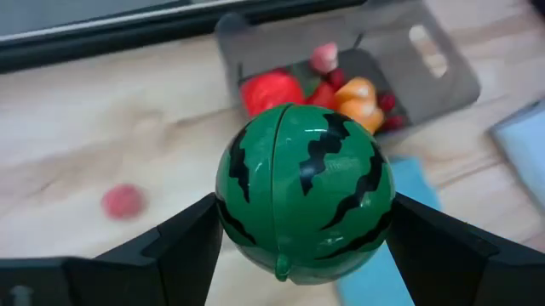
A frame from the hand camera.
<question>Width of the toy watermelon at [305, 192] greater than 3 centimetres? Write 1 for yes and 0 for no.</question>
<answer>1</answer>
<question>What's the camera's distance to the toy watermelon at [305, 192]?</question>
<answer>About 7.6 centimetres</answer>
